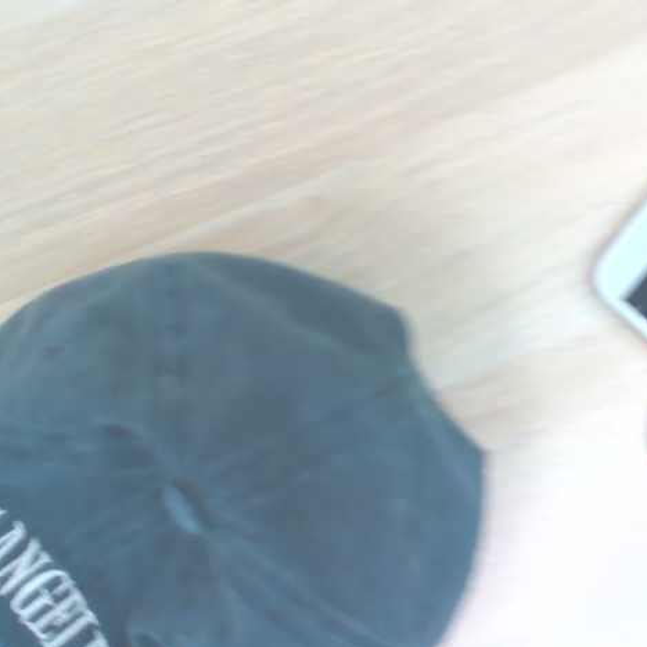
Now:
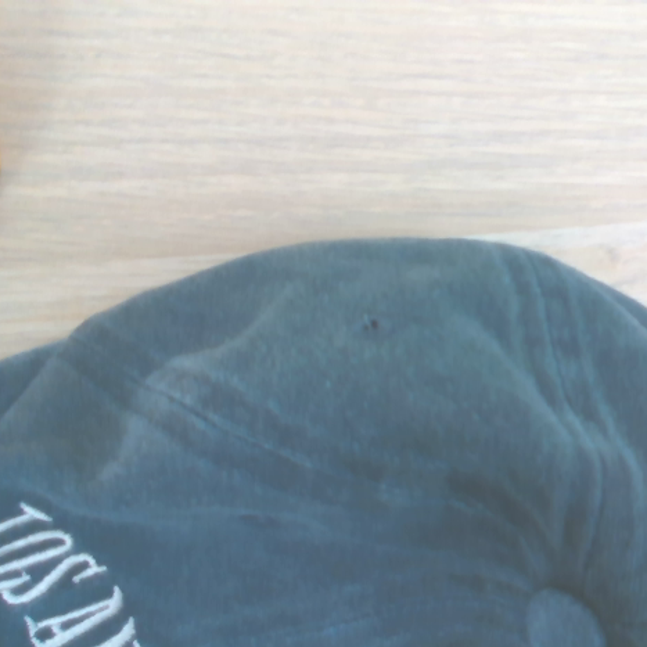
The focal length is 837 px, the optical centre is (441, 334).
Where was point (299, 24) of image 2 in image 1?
[44, 110]
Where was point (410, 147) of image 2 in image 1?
[148, 171]
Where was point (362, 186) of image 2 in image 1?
[123, 210]
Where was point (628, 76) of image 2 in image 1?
[291, 64]
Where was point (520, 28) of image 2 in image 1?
[200, 56]
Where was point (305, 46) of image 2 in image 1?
[53, 125]
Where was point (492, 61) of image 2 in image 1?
[188, 88]
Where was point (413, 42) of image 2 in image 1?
[127, 94]
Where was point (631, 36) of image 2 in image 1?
[284, 32]
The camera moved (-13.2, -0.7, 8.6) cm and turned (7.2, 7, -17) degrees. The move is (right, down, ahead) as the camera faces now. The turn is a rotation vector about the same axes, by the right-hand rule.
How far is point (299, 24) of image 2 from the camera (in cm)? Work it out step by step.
Match in image 1: (44, 110)
Lens distortion: small
Corrected for the turn = (44, 110) rotated by (-7.2, -7, 17) degrees = (1, 85)
Disparity in x = 1 − 299 = -298 px
Pixels from centre = 1 − 441 = -440 px
Depth = (focal length × move right − pixels from centre × move ahead) ÷ disparity = (837 × (-13.2) − (-440) × 8.6) ÷ (-298) = (-11048.4 − (-3784)) ÷ (-298) = -7264.4 ÷ (-298) = 24.4 cm
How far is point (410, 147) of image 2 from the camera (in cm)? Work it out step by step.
Match in image 1: (148, 171)
Lens distortion: small
Corrected for the turn = (148, 171) rotated by (-7.2, -7, 17) degrees = (85, 176)
Disparity in x = 85 − 410 = -325 px
Pixels from centre = 85 − 441 = -356 px
Depth = (focal length × move right − pixels from centre × move ahead) ÷ disparity = (837 × (-13.2) − (-356) × 8.6) ÷ (-325) = (-11048.4 − (-3061.6)) ÷ (-325) = -7986.8 ÷ (-325) = 24.6 cm
